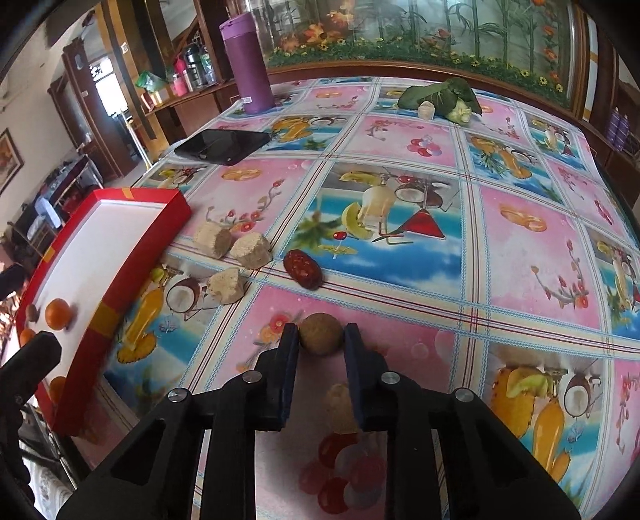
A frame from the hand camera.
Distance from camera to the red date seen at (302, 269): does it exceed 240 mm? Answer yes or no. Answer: No.
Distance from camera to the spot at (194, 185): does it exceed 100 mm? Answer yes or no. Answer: Yes.
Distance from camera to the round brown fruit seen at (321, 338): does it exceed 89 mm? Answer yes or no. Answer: Yes.
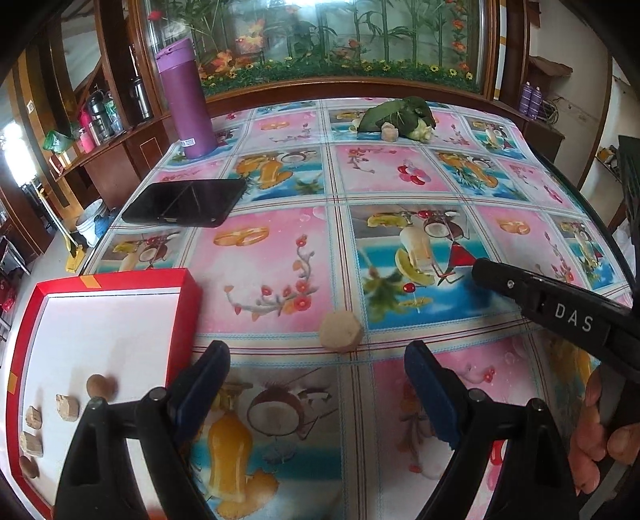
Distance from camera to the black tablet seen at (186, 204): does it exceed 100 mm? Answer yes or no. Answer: Yes.
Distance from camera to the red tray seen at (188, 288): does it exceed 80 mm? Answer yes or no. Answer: Yes.
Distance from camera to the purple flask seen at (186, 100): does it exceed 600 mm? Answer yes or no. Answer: No.
